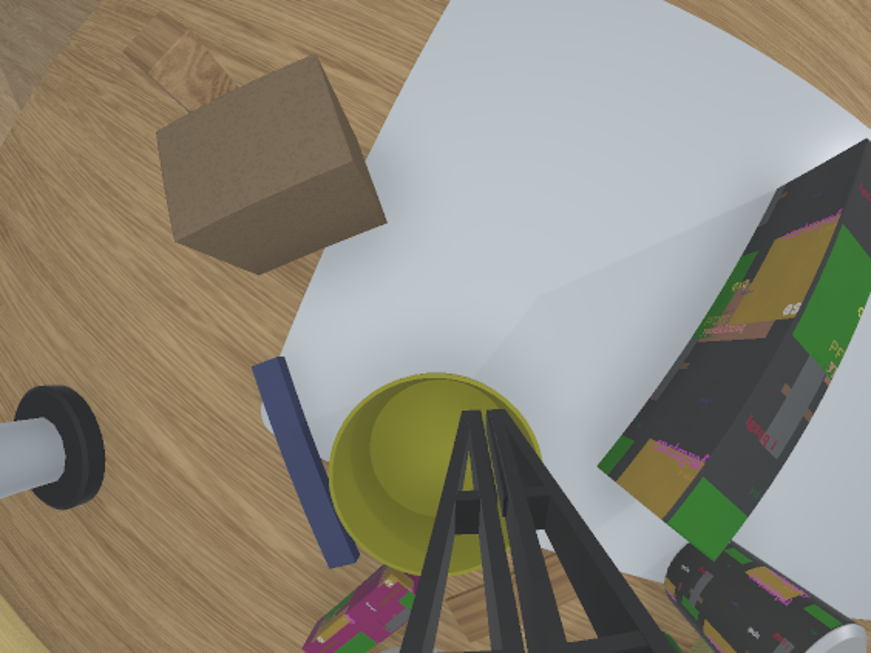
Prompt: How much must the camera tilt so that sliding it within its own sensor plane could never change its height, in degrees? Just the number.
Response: 4

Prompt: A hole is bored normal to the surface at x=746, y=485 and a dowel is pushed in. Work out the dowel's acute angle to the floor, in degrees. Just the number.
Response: 90

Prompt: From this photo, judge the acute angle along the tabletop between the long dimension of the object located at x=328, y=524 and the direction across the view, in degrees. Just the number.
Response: 70

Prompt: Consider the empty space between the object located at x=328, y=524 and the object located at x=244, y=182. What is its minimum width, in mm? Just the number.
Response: 50

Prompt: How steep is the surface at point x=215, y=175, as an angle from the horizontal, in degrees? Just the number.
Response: 0

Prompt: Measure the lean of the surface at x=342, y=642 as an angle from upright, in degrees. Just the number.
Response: 90

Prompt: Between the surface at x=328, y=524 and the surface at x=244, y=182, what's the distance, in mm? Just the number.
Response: 179

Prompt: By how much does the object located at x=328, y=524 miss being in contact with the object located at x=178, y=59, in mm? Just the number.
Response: 148

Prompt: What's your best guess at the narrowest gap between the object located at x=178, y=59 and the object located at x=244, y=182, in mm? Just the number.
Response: 41

